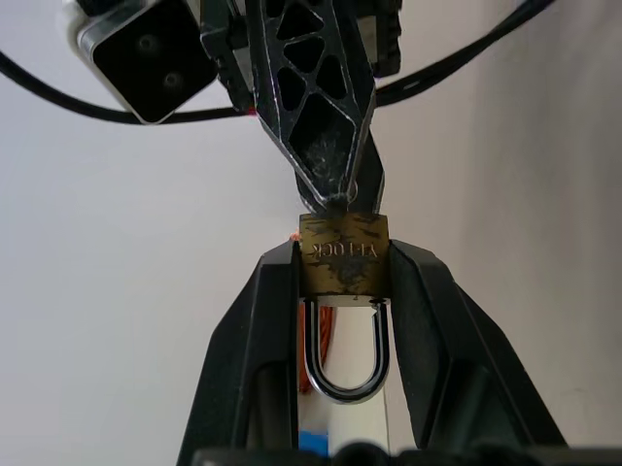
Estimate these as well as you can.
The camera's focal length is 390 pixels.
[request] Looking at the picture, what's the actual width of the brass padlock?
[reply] 0.8 inches
